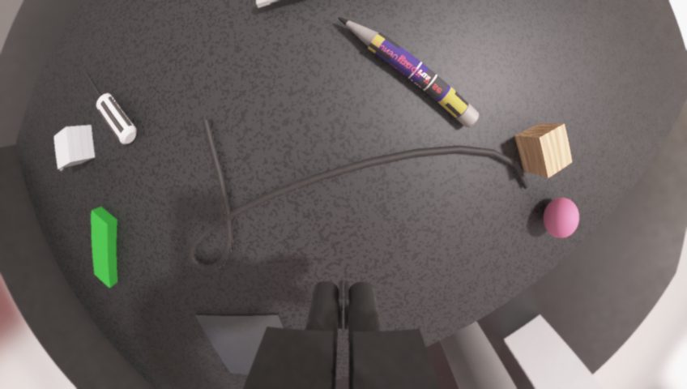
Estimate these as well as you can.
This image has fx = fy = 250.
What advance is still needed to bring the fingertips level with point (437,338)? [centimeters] 7.6 centimeters
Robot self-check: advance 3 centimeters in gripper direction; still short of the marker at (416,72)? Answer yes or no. yes
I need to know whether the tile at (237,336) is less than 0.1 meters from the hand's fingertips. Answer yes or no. no
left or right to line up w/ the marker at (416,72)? right
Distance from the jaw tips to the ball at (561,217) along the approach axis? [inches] 1.7 inches
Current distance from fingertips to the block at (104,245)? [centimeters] 26.2 centimeters
